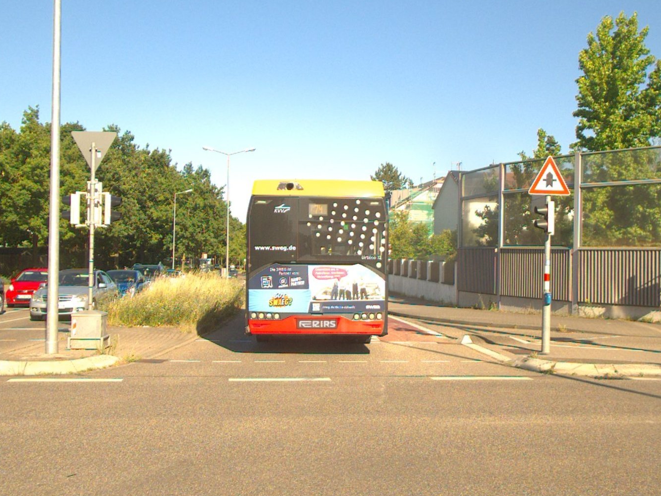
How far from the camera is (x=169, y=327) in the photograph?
19.3m

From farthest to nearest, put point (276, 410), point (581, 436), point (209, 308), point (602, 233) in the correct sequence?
point (602, 233) > point (209, 308) > point (276, 410) > point (581, 436)

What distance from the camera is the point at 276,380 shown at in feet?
37.5

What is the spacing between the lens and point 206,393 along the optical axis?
33.2 feet

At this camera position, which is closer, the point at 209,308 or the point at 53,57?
the point at 53,57

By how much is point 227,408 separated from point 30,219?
47.9 meters

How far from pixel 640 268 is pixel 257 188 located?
16302mm

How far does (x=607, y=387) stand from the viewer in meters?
10.9

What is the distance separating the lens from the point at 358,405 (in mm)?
9207

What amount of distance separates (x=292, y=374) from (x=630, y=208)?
19891mm

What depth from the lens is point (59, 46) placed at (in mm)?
12431

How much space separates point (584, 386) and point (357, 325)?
4110 millimetres

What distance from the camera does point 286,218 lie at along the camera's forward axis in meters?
13.7

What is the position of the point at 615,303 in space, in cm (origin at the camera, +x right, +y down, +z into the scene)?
(938, 174, 2619)

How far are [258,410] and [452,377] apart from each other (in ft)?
12.7

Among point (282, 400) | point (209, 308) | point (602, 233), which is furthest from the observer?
point (602, 233)

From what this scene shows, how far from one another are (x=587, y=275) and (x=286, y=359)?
15.8 metres

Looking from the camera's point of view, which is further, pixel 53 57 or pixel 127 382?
pixel 53 57

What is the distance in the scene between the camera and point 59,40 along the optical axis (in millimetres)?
12420

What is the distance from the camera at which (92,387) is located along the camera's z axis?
10.7 m

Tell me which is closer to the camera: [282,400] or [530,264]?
[282,400]

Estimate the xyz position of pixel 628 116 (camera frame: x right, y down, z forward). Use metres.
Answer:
(11.23, -4.71, 29.90)

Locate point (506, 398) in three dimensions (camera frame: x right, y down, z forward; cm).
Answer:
(217, 177, 984)
